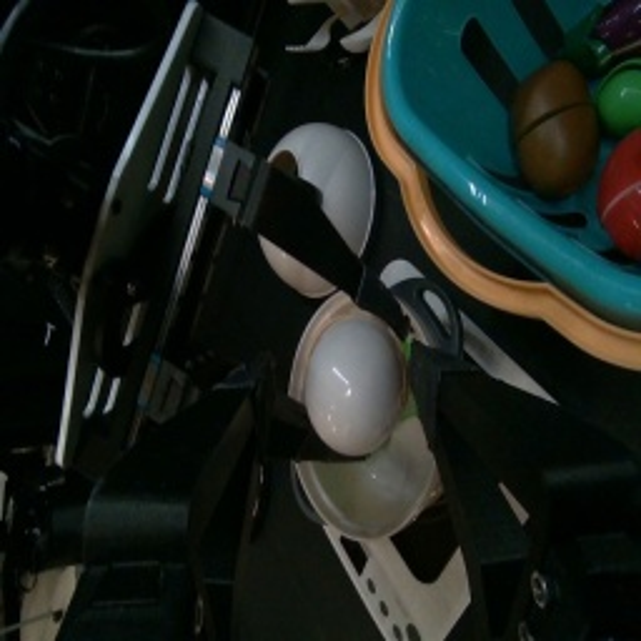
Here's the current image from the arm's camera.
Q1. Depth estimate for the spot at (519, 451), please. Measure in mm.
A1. 80 millimetres

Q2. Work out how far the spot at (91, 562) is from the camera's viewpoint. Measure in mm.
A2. 69 millimetres

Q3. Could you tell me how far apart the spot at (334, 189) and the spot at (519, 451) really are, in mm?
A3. 255 millimetres

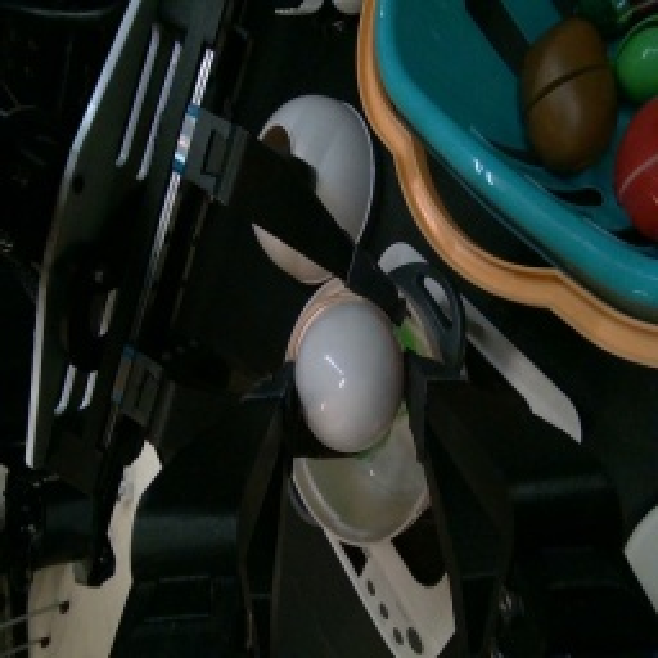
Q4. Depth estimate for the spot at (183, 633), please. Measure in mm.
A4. 65 millimetres

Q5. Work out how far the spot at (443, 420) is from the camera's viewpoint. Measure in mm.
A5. 103 millimetres

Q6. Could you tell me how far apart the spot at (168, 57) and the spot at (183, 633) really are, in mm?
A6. 139 millimetres

